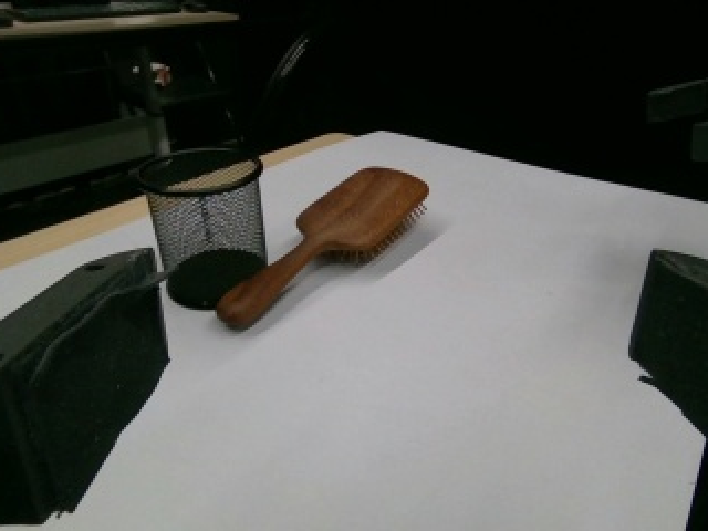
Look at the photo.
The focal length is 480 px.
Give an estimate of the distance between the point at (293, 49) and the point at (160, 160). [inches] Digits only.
23.6
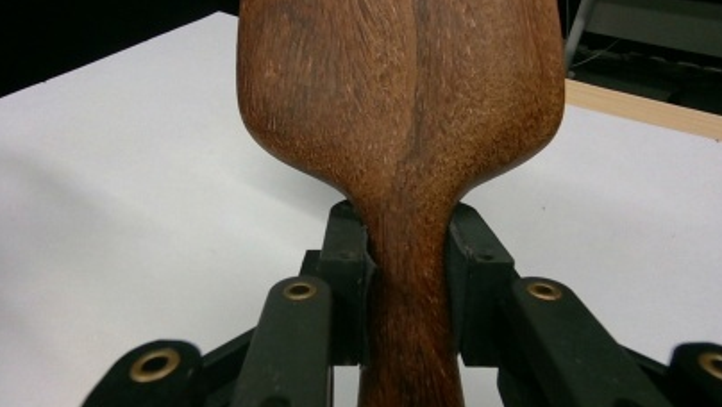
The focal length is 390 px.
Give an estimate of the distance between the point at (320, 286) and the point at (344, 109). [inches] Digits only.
1.7
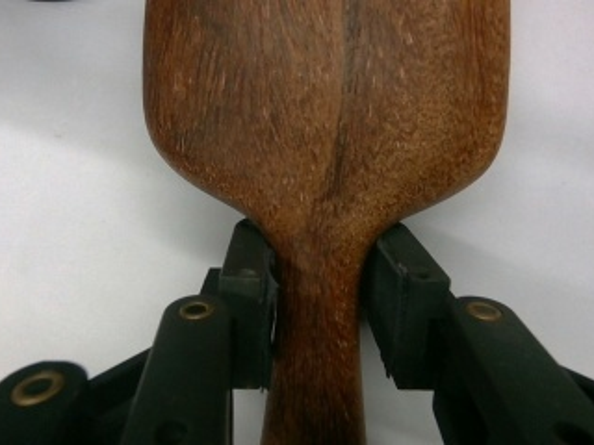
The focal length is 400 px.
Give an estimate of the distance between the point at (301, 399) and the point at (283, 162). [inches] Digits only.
1.8
